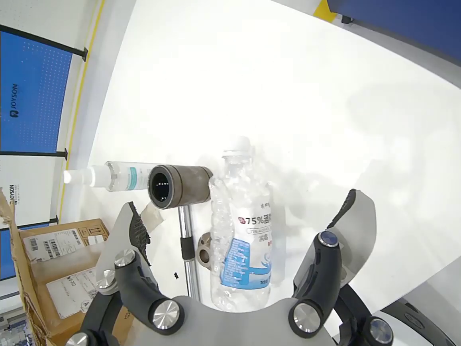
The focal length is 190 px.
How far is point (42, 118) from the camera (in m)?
2.258
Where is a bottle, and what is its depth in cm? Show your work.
Location: (116, 176)
Opposite edges: (110, 161), (110, 191)
Size in pixels = 191 − 161 = 30 px
Real size ≈ 3.6 cm
Depth = focal length × real size ÷ size in pixels = 190 × 3.6 ÷ 30 = 22.8 cm
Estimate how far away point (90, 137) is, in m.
2.134
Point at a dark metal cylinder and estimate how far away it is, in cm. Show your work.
Location: (174, 186)
Opposite edges: (180, 166), (180, 205)
Size in pixels = 205 − 166 = 39 px
Real size ≈ 4.6 cm
Depth = focal length × real size ÷ size in pixels = 190 × 4.6 ÷ 39 = 22.4 cm
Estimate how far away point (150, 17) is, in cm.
32.8
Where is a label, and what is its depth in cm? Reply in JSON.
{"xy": [46, 246], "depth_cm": 37.2}
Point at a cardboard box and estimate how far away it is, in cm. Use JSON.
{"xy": [52, 331], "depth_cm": 26.1}
